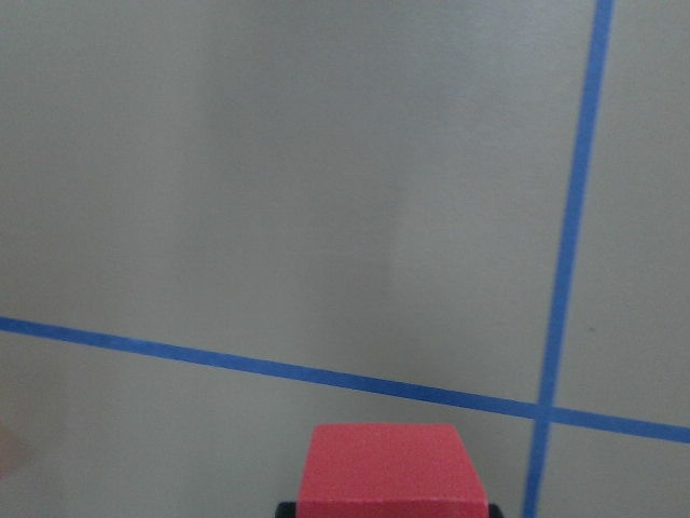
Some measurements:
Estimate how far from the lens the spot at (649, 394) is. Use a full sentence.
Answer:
Along the camera's viewing axis, the spot at (649, 394) is 306 mm out.
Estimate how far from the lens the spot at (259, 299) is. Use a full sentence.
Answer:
Along the camera's viewing axis, the spot at (259, 299) is 329 mm out.
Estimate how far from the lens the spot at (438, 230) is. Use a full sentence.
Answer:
Along the camera's viewing axis, the spot at (438, 230) is 312 mm out.
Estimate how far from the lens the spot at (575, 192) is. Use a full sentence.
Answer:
Along the camera's viewing axis, the spot at (575, 192) is 300 mm out.
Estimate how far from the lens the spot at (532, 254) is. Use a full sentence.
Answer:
Along the camera's viewing axis, the spot at (532, 254) is 306 mm out.
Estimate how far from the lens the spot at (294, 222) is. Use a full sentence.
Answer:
Along the camera's viewing axis, the spot at (294, 222) is 321 mm out.
